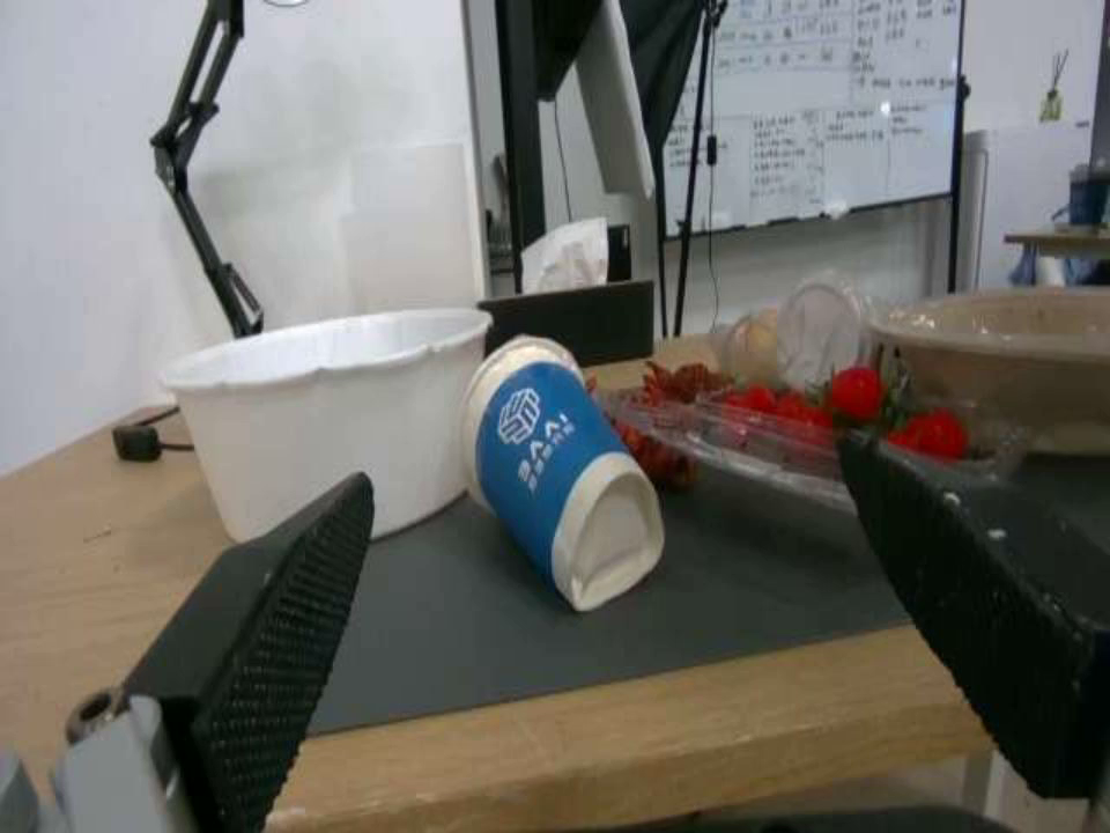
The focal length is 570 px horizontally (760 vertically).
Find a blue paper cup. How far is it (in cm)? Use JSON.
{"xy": [564, 480], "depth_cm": 26.3}
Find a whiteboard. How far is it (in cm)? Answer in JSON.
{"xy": [809, 105], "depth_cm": 252.6}
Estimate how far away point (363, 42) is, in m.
0.717
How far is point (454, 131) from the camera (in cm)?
75.0
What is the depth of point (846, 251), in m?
2.978
